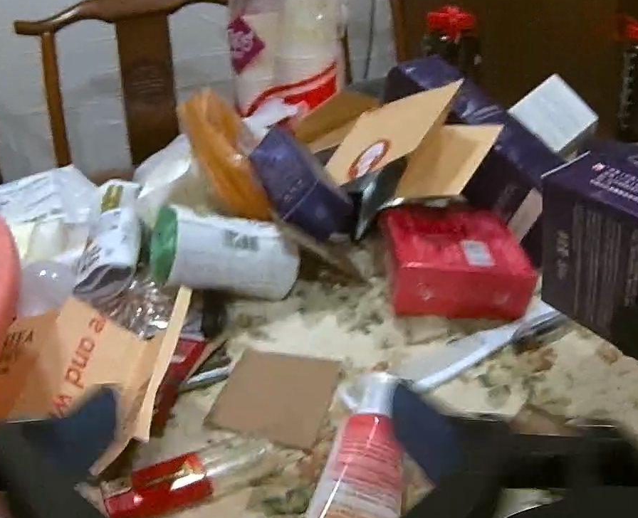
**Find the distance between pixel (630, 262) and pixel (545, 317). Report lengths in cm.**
15.8 centimetres or so.

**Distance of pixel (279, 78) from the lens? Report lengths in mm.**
526 millimetres, roughly.

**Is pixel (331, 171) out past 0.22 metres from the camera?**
yes

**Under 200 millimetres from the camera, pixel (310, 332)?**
no

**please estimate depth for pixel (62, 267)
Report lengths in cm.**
Roughly 30.3 centimetres.

